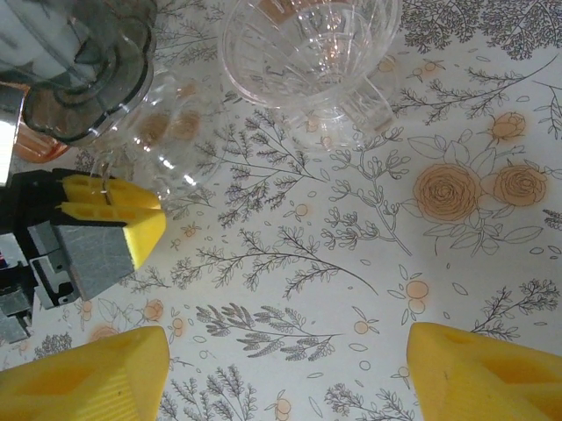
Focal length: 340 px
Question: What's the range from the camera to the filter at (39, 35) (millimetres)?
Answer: I'd say 171 mm.

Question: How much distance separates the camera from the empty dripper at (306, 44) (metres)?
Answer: 0.282 m.

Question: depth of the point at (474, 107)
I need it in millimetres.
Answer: 226 mm or so.

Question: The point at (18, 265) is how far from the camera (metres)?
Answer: Around 0.178 m.

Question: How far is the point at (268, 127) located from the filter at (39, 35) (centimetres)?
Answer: About 15.5 cm apart.

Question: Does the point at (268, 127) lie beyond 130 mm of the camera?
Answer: yes

